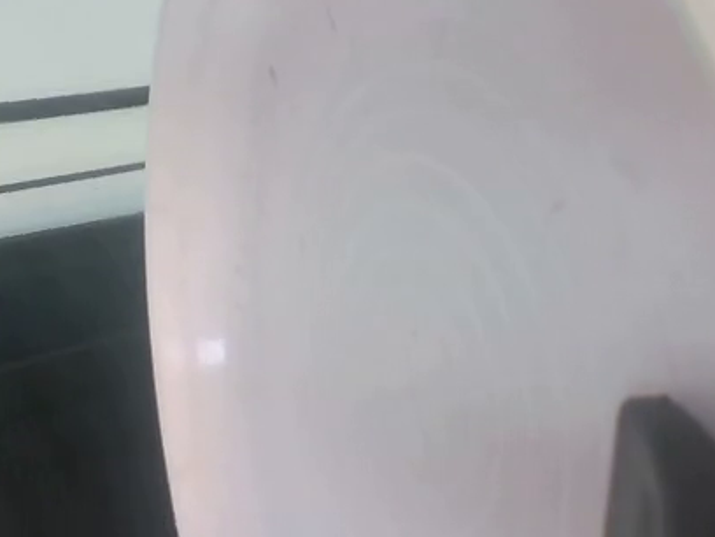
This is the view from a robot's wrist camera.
In the real scene, the surface at (659, 527) and the surface at (658, 495) are separated by 0.6 cm, point to point.
Of the surface at (658, 495) and the surface at (127, 55), the camera is closer to the surface at (658, 495).
Given the surface at (2, 358) and the surface at (86, 60), the farther one from the lens is the surface at (86, 60).
Comparing the surface at (30, 218) and the surface at (659, 527), the smaller distance from the camera belongs to the surface at (659, 527).
The camera sees the surface at (125, 157) at a depth of 62.9 cm.
Straight-line distance, the surface at (2, 358) to the surface at (125, 157): 15.7 cm.
